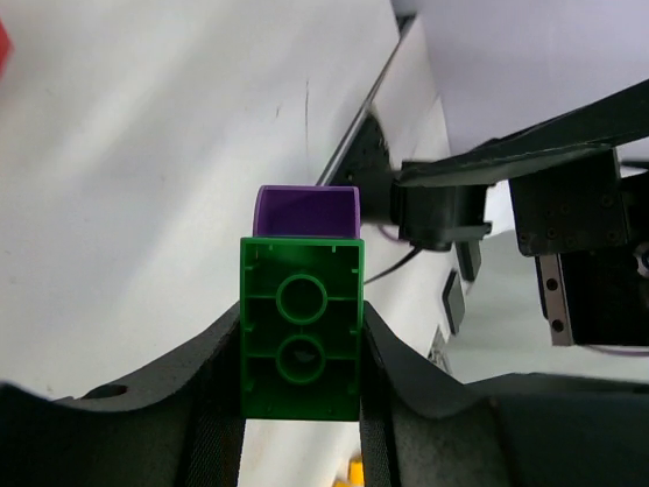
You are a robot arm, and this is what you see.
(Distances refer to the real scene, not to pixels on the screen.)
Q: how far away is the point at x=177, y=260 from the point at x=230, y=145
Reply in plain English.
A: A straight line from the point at x=230, y=145 to the point at x=177, y=260 would be 10 cm long.
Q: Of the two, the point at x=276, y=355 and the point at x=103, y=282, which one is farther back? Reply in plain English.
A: In this photo, of the point at x=276, y=355 and the point at x=103, y=282, the more distant one is the point at x=103, y=282.
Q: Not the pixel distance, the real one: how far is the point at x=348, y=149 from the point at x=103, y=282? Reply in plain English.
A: The vector from the point at x=348, y=149 to the point at x=103, y=282 has a length of 30 cm.
